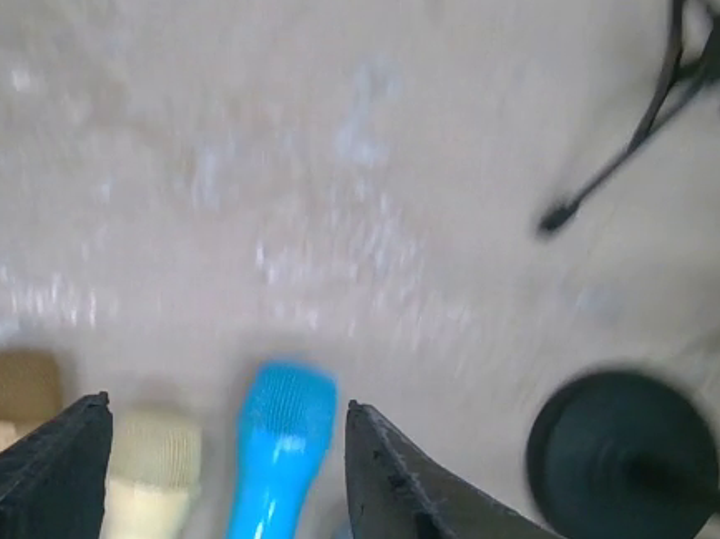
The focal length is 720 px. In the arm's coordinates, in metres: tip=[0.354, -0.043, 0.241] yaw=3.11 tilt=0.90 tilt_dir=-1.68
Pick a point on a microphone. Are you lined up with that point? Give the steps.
Microphone: pixel (287, 413)
Where the gripper would land if lowered vertically: (202, 367)
Gap right in the picture ~ 0.039 m
Gap up in the picture ~ -0.020 m
Picture right, in the arm's axes = (cos(yaw), sin(yaw)) = (cos(3.11), sin(3.11)) = (-1.000, 0.032)
Picture up, in the arm's axes = (-sin(yaw), cos(yaw)) = (-0.032, -1.000)
Move = gap right * picture right + gap up * picture up = 0.039 * (-1.000, 0.032) + (-0.020) * (-0.032, -1.000) = (-0.038, 0.021) m
New position = tip + move = (0.354, -0.043) + (-0.038, 0.021) = (0.316, -0.022) m
Distance to move = sqrt((-0.038)**2 + 0.021**2) = 0.043 m
Lined up (within 0.02 m)? 0.043 >= 0.02, so no
